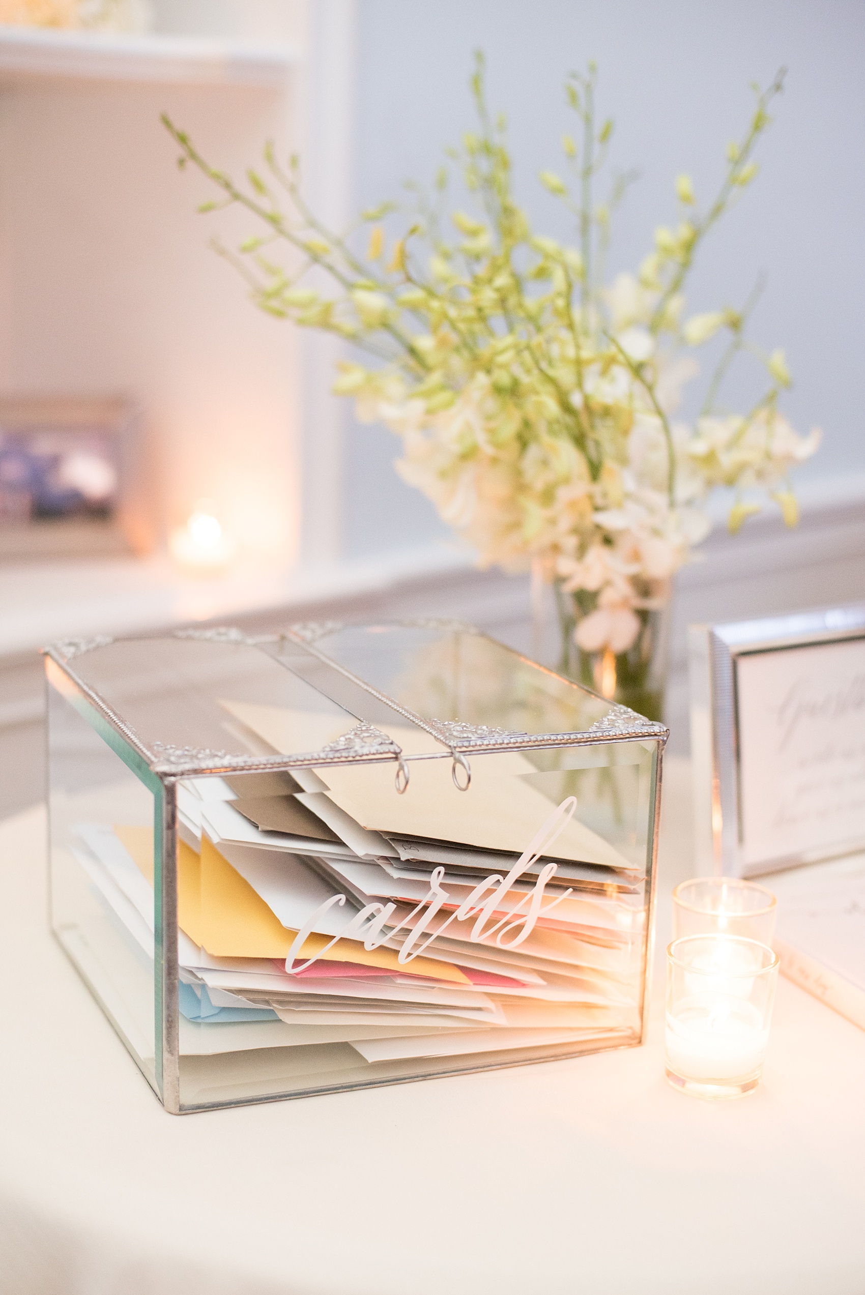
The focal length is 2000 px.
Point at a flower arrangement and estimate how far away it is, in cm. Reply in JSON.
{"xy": [536, 371], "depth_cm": 112.0}
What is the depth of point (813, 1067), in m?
0.941
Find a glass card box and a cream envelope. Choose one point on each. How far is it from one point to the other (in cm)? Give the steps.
Glass card box: pixel (346, 855), depth ≈ 88.3 cm
Cream envelope: pixel (430, 790), depth ≈ 88.5 cm
Gap across the image ≈ 4.7 cm
Depth gap = 88.5 - 88.3 = 0.2 cm
Distance = √(gap across the image² + depth gap²) = √(4.7² + 0.2²) = 4.7 cm
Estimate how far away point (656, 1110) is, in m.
0.903
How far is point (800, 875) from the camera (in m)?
1.124
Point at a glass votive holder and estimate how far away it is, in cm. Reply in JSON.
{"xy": [718, 1013], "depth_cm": 92.0}
